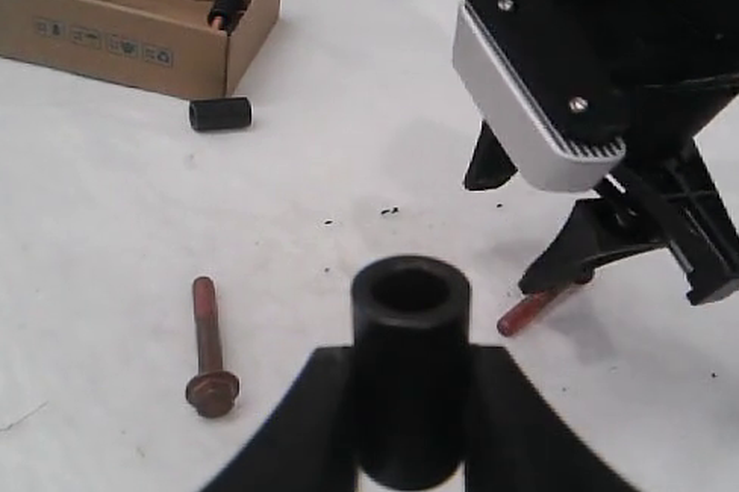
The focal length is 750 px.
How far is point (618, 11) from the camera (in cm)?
23.0
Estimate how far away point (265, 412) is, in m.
0.28
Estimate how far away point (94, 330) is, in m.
0.30
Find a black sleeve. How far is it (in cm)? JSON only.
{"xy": [411, 336], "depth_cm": 10.2}
